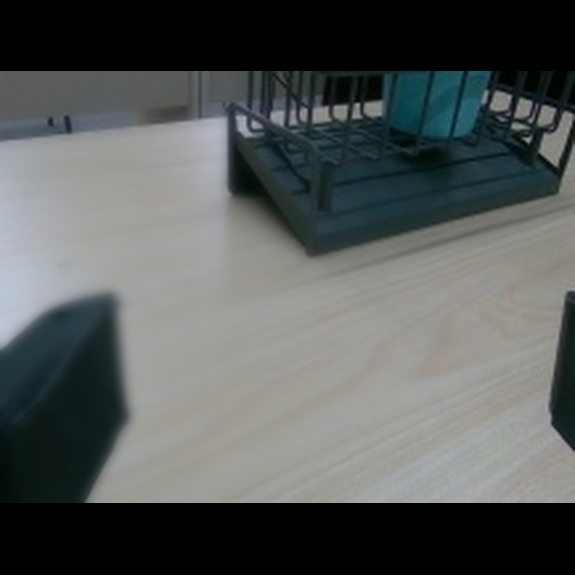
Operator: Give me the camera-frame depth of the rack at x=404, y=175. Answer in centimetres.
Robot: 36.8 centimetres
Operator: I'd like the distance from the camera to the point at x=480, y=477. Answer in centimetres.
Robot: 19.3 centimetres
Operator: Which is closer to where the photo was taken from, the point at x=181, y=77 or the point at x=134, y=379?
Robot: the point at x=134, y=379
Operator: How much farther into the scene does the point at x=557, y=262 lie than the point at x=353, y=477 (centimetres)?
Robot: 14.4 centimetres
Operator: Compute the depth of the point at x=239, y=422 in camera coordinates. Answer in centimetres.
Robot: 20.7 centimetres
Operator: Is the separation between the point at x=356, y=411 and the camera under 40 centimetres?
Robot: yes
